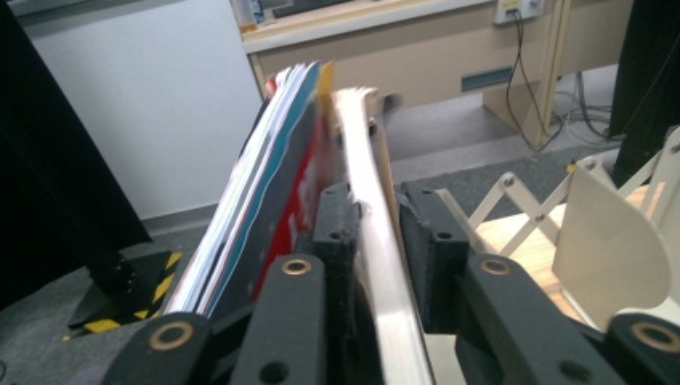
Camera-to-pixel x=159, y=124 range? Answer in m.
Answer: Pixel x=159, y=124 sits about 1.39 metres away.
From the camera's point of view, which is nearer: pixel x=82, y=170 or pixel x=507, y=164?
Answer: Pixel x=82, y=170 is the nearer one.
Say the depth of pixel x=401, y=37. Answer in m.
Answer: Estimated at 1.32 metres.
what depth is pixel x=627, y=141 at
Answer in m.
Answer: Around 1.34 metres.
